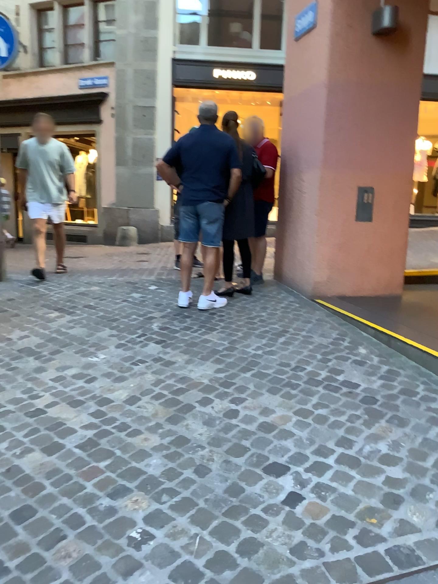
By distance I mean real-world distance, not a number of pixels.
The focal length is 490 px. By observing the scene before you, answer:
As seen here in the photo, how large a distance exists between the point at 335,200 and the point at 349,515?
10.2 feet

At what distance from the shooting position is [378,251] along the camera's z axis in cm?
451

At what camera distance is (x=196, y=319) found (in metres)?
3.85

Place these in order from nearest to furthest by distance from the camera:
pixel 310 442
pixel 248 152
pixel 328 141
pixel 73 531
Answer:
pixel 73 531 < pixel 310 442 < pixel 328 141 < pixel 248 152

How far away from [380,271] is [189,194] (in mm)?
1928

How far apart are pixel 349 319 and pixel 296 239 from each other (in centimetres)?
124

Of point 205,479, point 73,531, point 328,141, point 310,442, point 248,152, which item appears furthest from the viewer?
point 248,152

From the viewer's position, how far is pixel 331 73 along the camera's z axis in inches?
161

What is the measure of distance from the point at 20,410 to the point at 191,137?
8.27 ft

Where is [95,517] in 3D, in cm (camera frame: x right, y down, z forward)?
(-44, 84, 176)

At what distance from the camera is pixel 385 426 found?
224 cm

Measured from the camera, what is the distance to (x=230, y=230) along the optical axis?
14.8 ft

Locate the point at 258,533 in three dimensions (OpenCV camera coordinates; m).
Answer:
(0.13, 0.83, 1.64)

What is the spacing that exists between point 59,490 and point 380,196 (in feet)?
12.0

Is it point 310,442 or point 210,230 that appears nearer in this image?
point 310,442

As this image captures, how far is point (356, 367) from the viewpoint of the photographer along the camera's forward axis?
2.89m

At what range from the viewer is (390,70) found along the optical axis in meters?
4.23

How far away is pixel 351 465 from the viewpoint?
1.98 m

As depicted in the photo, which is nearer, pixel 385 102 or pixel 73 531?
pixel 73 531

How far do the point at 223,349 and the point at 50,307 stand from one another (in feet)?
6.22

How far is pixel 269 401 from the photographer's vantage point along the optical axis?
2.53 meters

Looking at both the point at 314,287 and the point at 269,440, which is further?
the point at 314,287

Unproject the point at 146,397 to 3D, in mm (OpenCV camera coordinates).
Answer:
(-391, 604, 2643)
